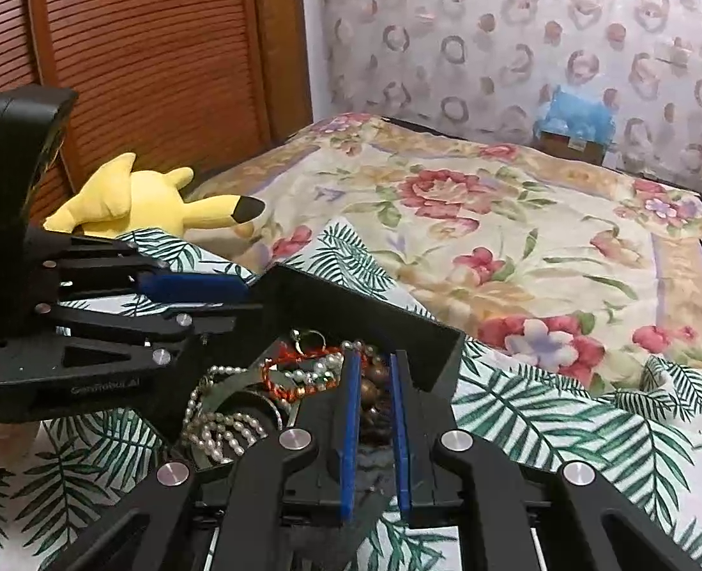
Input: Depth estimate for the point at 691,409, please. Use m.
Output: 0.383
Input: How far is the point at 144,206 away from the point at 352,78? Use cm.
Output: 176.3
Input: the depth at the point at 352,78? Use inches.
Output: 79.9
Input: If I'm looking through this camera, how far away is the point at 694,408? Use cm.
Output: 38.9
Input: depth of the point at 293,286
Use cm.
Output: 24.4
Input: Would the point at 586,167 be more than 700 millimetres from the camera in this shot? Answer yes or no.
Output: yes
